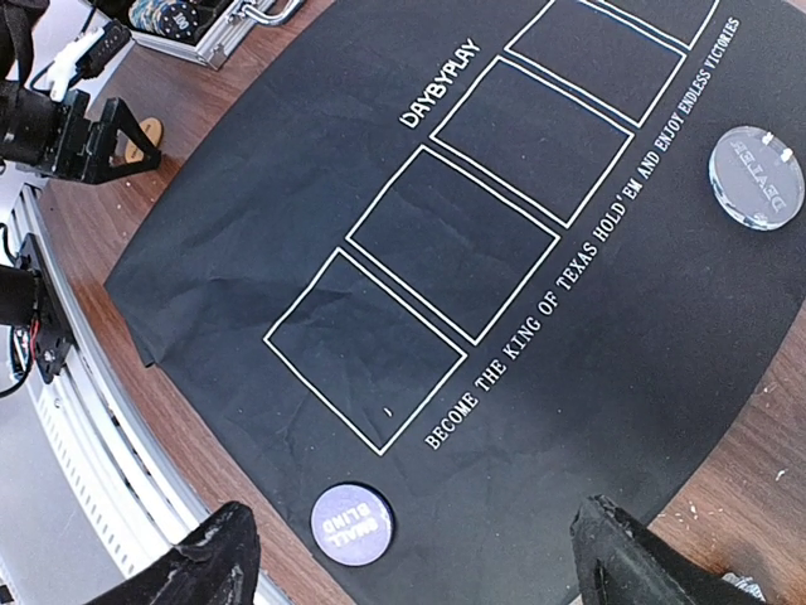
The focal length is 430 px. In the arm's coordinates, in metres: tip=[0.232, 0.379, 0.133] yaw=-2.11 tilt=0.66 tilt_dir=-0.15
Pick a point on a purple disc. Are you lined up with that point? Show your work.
Purple disc: pixel (350, 517)
Where the gripper would land if lowered vertically: (481, 452)
Error right in the image ≈ -0.070 m
Error up in the image ≈ -0.039 m
Image right, in the arm's axes = (cos(yaw), sin(yaw)) = (cos(-2.11), sin(-2.11)) = (-0.513, -0.858)
Image up, in the arm's axes = (-sin(yaw), cos(yaw)) = (0.858, -0.513)
Move = error right * image right + error up * image up = -0.070 * (-0.513, -0.858) + (-0.039) * (0.858, -0.513) = (0.002, 0.080) m
New position = tip + move = (0.232, 0.379) + (0.002, 0.080) = (0.234, 0.459) m
Distance to move = sqrt(0.002^2 + 0.080^2) = 0.080 m
Lined up (within 0.02 m)? 0.080 >= 0.02, so no
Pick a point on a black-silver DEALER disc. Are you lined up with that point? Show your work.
Black-silver DEALER disc: pixel (753, 169)
Where the gripper would land if lowered vertically: (481, 452)
Error right in the image ≈ 0.164 m
Error up in the image ≈ 0.137 m
Image right, in the arm's axes = (cos(yaw), sin(yaw)) = (cos(-2.11), sin(-2.11)) = (-0.513, -0.858)
Image up, in the arm's axes = (-sin(yaw), cos(yaw)) = (0.858, -0.513)
Move = error right * image right + error up * image up = 0.164 * (-0.513, -0.858) + 0.137 * (0.858, -0.513) = (0.033, -0.211) m
New position = tip + move = (0.232, 0.379) + (0.033, -0.211) = (0.265, 0.168) m
Distance to move = sqrt(0.033^2 + (-0.211)^2) = 0.214 m
Lined up (within 0.02 m)? 0.214 >= 0.02, so no
